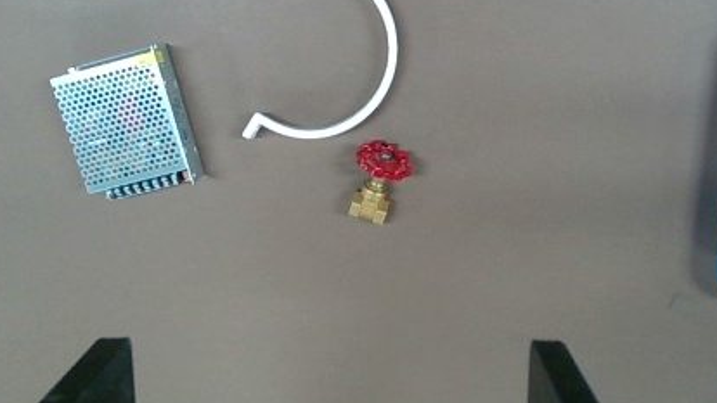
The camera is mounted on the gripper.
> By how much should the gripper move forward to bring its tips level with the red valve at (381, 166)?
42.8 centimeters.
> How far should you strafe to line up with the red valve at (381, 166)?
Right 1.8 centimeters.
